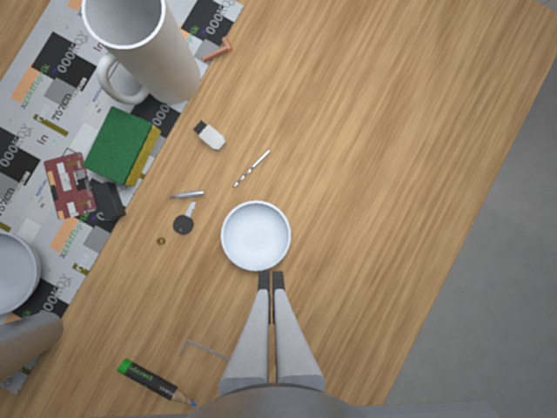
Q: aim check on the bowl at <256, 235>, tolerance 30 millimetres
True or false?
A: False
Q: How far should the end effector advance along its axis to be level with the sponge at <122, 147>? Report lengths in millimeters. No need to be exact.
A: 189
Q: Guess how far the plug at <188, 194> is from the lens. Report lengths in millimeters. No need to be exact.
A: 321
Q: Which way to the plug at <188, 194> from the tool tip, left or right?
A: left
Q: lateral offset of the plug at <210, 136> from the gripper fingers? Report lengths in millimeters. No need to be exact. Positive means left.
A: +82
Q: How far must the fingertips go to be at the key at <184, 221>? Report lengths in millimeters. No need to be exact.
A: 223
